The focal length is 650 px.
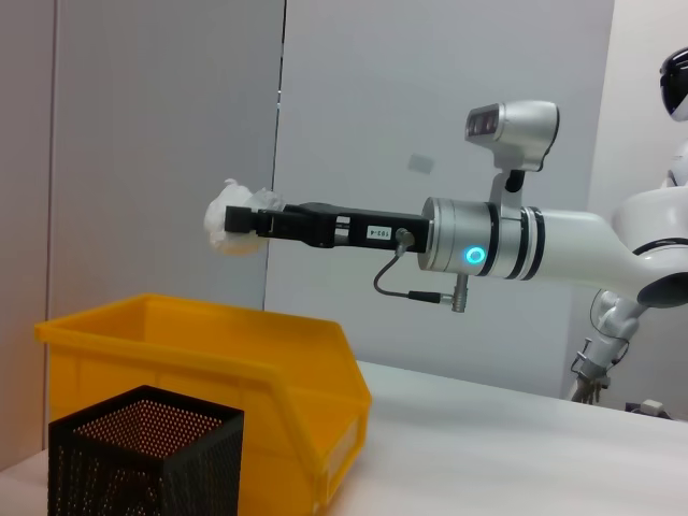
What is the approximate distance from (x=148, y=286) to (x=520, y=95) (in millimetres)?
489

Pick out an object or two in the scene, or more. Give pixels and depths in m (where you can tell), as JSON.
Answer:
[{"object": "paper ball", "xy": [217, 205]}, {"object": "yellow trash can", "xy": [259, 371], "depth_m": 0.414}]

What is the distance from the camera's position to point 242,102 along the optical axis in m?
0.777

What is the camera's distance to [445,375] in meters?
0.860

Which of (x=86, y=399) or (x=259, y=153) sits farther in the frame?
(x=259, y=153)

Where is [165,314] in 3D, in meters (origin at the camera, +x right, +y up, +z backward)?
(-0.151, -0.047, -0.578)

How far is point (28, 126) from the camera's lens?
481mm

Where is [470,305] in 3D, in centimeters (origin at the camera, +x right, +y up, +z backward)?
(17.1, -5.8, -84.0)

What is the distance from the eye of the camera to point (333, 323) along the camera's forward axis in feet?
1.770

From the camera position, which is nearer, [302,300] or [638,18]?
[302,300]

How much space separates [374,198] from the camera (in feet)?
2.805

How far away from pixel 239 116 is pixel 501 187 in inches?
14.32

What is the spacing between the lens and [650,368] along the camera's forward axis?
2.404m

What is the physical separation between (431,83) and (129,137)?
395mm

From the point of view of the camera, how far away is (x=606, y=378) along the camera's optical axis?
1946mm

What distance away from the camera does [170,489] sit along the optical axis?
0.311 metres

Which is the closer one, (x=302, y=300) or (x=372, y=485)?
(x=372, y=485)

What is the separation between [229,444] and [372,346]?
0.534 metres
